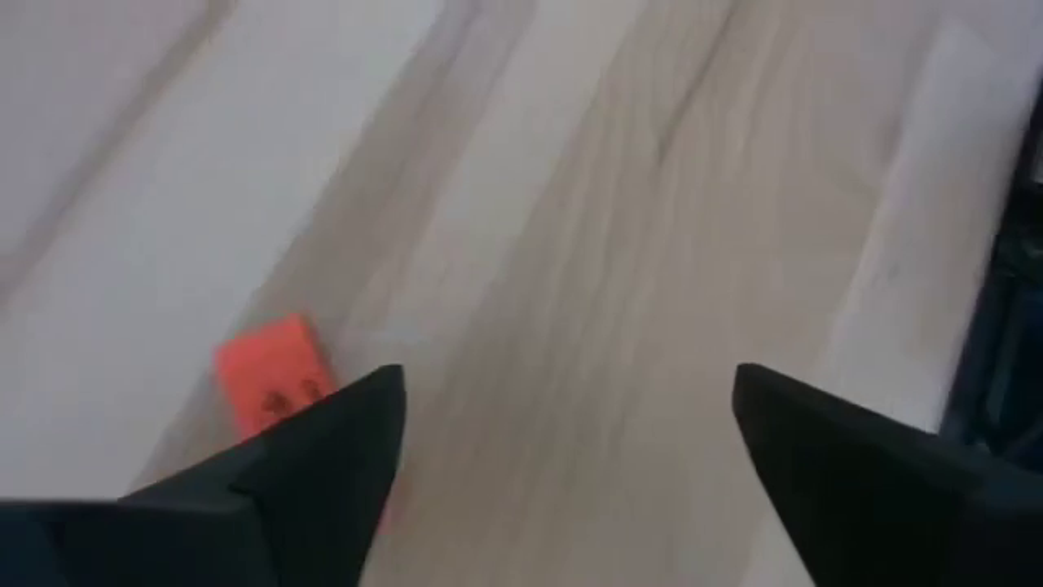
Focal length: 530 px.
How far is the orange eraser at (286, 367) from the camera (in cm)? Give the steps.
Real span ~ 2.1 cm
Endpoints: (226, 394), (320, 352)
Apparent span = sqrt((320 - 226)**2 + (394 - 352)**2) = 103 px
Distance from the camera = focal length * real span / apparent span = 530 * 2.1 / 103 = 10.8 cm
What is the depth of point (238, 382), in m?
0.114
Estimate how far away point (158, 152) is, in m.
0.120
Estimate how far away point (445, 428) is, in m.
0.128
